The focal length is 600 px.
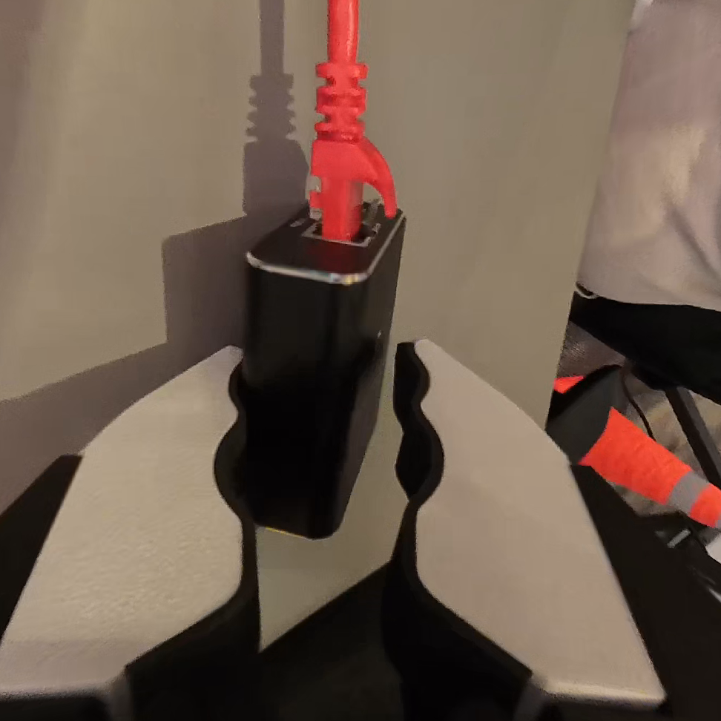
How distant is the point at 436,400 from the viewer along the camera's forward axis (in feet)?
0.353

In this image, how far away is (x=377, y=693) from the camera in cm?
23.2

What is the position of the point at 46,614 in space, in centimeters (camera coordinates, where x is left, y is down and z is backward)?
(3.6, 2.9, -6.6)

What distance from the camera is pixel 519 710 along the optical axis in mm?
62

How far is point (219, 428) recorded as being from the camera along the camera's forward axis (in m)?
0.098

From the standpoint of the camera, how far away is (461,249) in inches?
7.07

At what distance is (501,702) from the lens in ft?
0.206

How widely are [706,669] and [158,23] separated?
0.403 feet

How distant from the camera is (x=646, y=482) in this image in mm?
1633

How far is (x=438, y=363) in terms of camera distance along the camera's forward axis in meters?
0.118

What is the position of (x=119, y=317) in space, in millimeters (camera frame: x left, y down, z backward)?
(49, -8, -121)

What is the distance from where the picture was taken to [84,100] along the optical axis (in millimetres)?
101

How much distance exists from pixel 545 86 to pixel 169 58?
0.109 m

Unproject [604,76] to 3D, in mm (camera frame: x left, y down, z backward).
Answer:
(-72, -84, -187)
